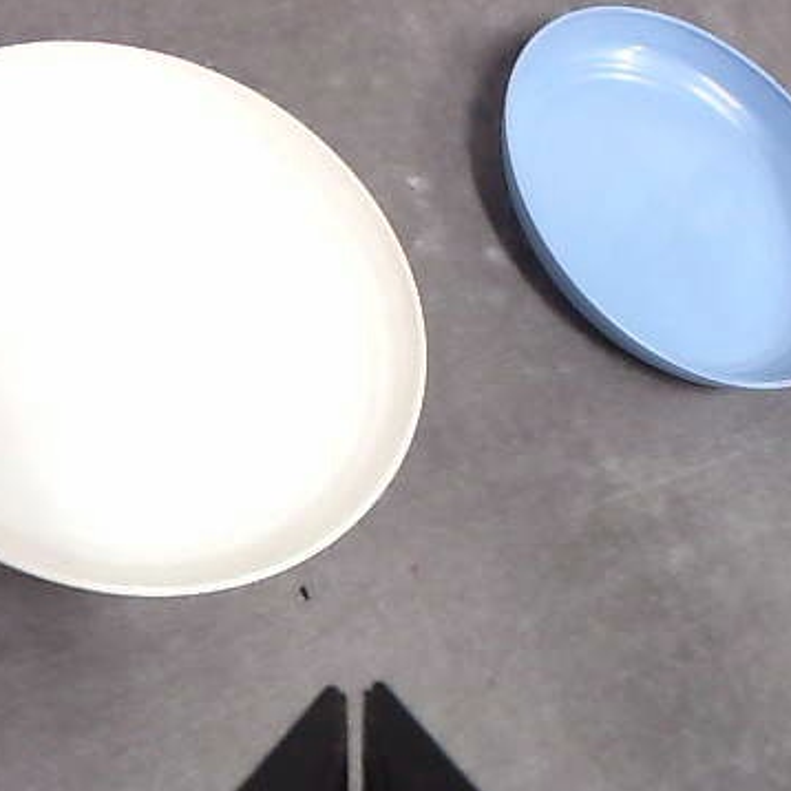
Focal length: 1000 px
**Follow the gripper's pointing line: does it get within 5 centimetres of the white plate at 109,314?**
No.

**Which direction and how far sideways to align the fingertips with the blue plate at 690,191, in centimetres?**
15.9 centimetres right to line up with the blue plate at 690,191.

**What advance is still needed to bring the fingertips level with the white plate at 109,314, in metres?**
Roughly 0.242 metres ahead of the tips.

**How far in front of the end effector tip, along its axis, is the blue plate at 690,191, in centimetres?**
39.7 centimetres.

